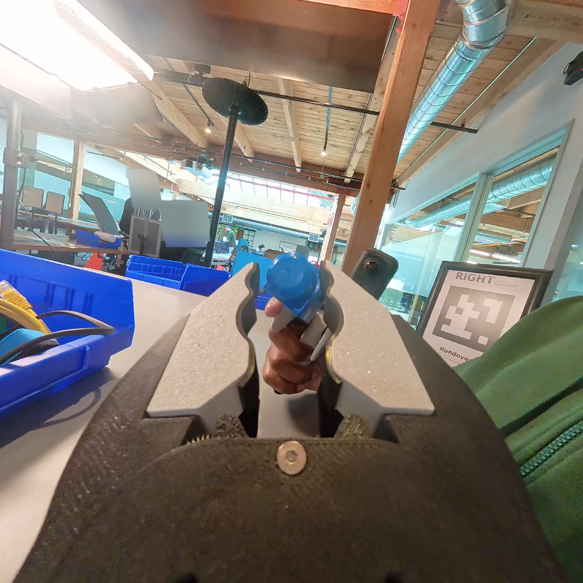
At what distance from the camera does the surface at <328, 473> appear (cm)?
It's about 4.8 cm away.
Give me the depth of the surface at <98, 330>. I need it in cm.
Estimated at 21.5 cm.
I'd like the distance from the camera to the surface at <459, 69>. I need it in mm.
Approximately 1778 mm.
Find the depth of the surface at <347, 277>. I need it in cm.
The camera is 11.7 cm from the surface at <347, 277>.
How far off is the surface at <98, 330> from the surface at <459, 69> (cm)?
Best guess: 264.6 cm.
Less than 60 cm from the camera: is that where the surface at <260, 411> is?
yes
